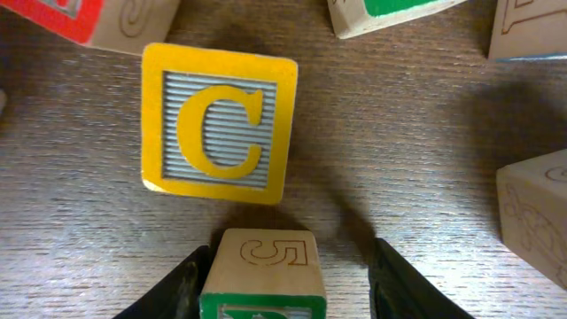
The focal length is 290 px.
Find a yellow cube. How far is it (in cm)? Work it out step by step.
Position in the image: (219, 93)
Edge pixels: (141, 115), (290, 133)
Size in the image = √((290 − 141)² + (133 − 115)²) = 150 px
Real size ≈ 3.1 cm
Distance from the camera = focal length × real size / size in the image = 290 × 3.1 / 150 = 6.0 cm
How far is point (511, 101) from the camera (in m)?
0.09
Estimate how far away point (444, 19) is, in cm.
8.6
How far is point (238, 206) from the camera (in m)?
0.10
